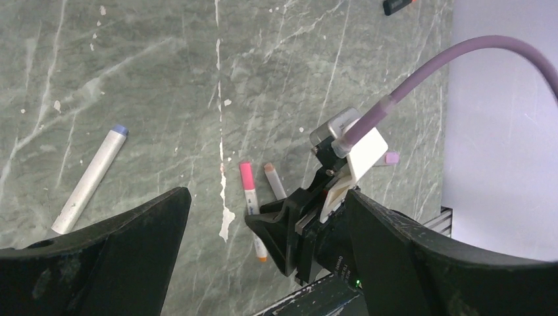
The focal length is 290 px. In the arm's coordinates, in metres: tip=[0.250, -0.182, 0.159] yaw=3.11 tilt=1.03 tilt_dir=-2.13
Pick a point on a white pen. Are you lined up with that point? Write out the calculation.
White pen: pixel (247, 176)
Where the gripper would land if lowered vertically: (167, 169)
Offset right in the image ≈ 0.087 m
Offset up in the image ≈ -0.011 m
Image right, in the arm's axes = (cos(yaw), sin(yaw)) = (cos(3.11), sin(3.11)) = (-1.000, 0.032)
Image up, in the arm's axes = (-sin(yaw), cos(yaw)) = (-0.032, -1.000)
Move = offset right × image right + offset up × image up = 0.087 × (-1.000, 0.032) + (-0.011) × (-0.032, -1.000) = (-0.087, 0.014) m
New position = tip + move = (0.250, -0.182) + (-0.087, 0.014) = (0.163, -0.168) m
Length of the move = √((-0.087)² + 0.014²) = 0.088 m
Lined up (within 0.02 m)? 0.088 ≥ 0.02, so no
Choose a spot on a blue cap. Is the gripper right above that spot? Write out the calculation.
Blue cap: pixel (119, 128)
Where the gripper would land if lowered vertically: (167, 169)
Offset right in the image ≈ -0.041 m
Offset up in the image ≈ 0.036 m
Image right, in the arm's axes = (cos(yaw), sin(yaw)) = (cos(3.11), sin(3.11)) = (-1.000, 0.032)
Image up, in the arm's axes = (-sin(yaw), cos(yaw)) = (-0.032, -1.000)
Move = offset right × image right + offset up × image up = -0.041 × (-1.000, 0.032) + 0.036 × (-0.032, -1.000) = (0.040, -0.037) m
New position = tip + move = (0.250, -0.182) + (0.040, -0.037) = (0.290, -0.219) m
Length of the move = √(0.040² + (-0.037)²) = 0.054 m
Lined up (within 0.02 m)? 0.054 ≥ 0.02, so no
